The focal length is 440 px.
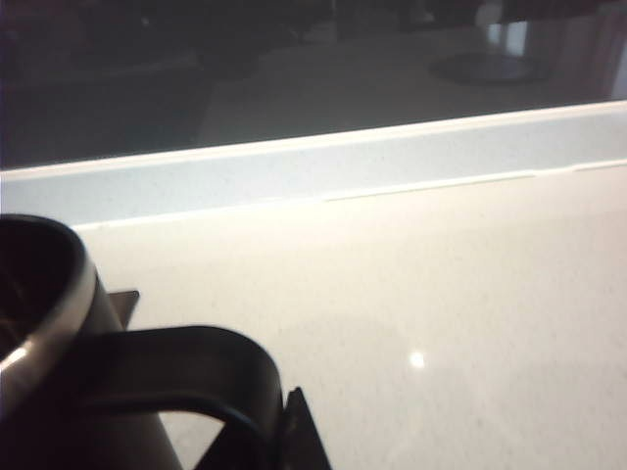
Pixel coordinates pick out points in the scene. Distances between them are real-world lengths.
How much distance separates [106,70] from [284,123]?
142 millimetres

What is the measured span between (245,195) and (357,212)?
0.099 metres

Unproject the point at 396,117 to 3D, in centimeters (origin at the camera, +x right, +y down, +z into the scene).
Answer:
(6.7, -10.2, 38.8)

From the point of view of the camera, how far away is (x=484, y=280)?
29.1 cm

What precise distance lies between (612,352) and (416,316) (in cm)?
10.2

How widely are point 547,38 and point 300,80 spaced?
0.677 ft

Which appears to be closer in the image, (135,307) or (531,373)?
(531,373)

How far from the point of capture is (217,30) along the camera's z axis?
1.107 ft

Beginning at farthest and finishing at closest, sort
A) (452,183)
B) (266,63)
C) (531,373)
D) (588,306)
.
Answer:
(452,183)
(266,63)
(588,306)
(531,373)

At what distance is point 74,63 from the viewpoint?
1.109 feet

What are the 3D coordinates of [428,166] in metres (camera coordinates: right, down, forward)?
(0.097, -0.059, 0.394)

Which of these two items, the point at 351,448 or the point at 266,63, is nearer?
the point at 351,448

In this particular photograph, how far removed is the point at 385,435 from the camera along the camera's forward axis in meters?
0.203

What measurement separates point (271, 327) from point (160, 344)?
19.5 centimetres

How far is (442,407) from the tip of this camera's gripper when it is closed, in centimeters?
14.3

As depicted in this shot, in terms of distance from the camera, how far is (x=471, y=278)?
0.294m

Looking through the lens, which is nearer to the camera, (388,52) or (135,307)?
(135,307)

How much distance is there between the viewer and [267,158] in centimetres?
37.5

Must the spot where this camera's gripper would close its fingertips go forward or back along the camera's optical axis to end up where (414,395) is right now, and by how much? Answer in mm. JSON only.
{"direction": "forward", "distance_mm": 125}

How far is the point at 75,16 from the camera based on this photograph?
322mm

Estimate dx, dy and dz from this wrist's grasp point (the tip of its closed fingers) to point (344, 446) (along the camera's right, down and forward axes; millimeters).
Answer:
(20, 58, 104)

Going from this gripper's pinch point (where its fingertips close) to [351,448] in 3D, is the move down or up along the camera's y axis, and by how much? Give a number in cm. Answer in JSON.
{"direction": "down", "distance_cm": 5.9}

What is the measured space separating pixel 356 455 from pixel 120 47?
32.1 cm

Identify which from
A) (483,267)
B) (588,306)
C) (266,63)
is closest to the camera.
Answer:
(588,306)

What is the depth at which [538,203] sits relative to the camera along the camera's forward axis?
0.371 meters

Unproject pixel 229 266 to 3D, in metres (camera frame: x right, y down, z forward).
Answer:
(-0.065, 0.024, 0.324)

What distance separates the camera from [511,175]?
1.332 feet
